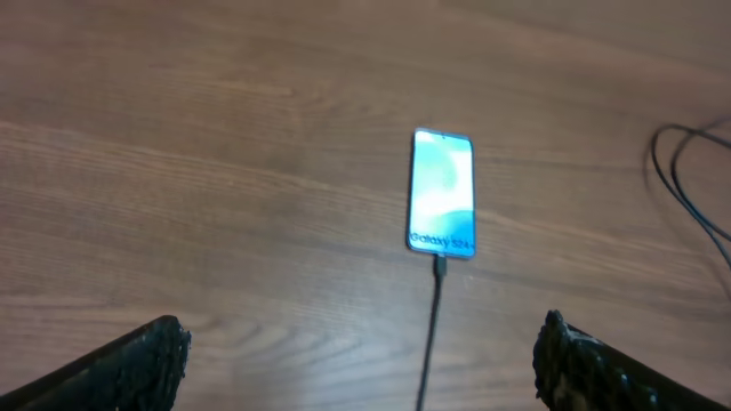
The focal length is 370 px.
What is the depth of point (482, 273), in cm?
39.6
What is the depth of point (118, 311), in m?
0.323
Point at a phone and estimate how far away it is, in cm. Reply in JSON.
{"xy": [440, 234], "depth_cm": 39.9}
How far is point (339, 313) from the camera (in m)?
0.353
